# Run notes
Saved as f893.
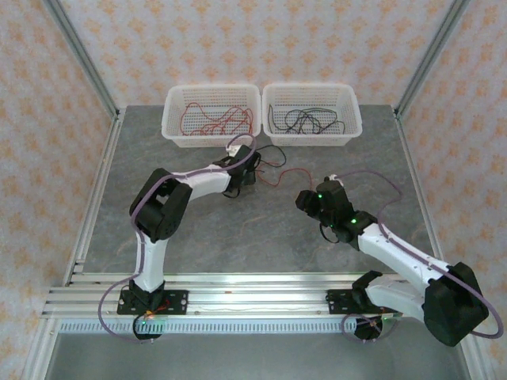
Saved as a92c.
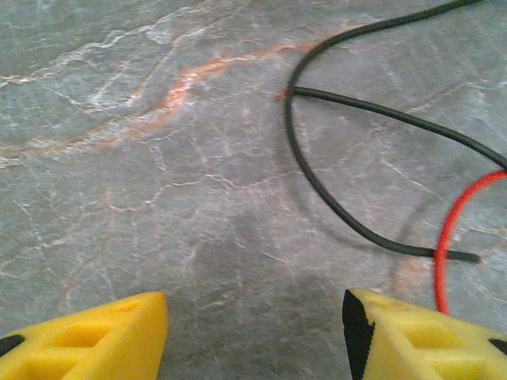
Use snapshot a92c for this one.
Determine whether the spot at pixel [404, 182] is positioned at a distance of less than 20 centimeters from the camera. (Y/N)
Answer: Y
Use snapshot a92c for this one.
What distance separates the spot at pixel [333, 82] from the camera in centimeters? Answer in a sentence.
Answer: It's roughly 12.9 centimeters from the lens.
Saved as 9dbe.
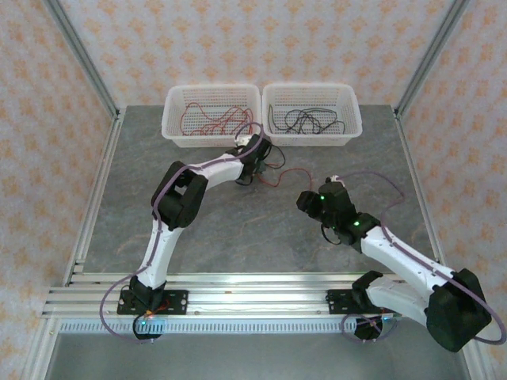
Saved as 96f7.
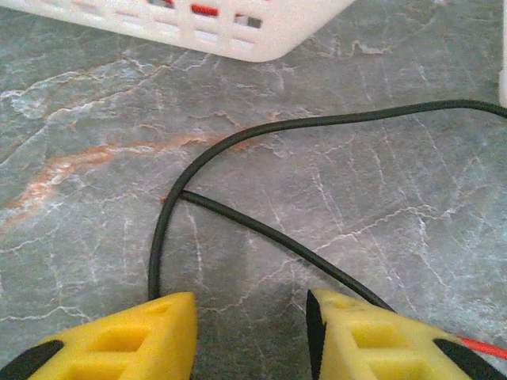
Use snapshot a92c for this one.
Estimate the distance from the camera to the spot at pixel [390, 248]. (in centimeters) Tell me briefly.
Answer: 11.4 centimeters or so.
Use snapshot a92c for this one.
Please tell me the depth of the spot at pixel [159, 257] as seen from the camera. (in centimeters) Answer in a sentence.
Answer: I'd estimate 11.2 centimeters.
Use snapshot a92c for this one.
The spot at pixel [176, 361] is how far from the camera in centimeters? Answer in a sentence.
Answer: It's roughly 10.6 centimeters from the lens.
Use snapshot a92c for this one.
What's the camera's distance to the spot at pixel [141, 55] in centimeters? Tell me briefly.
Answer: Approximately 12.6 centimeters.
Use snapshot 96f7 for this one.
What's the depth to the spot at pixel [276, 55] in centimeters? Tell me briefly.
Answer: About 10.1 centimeters from the camera.
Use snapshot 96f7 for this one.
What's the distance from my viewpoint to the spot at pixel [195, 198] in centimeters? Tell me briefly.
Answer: Close to 9.8 centimeters.
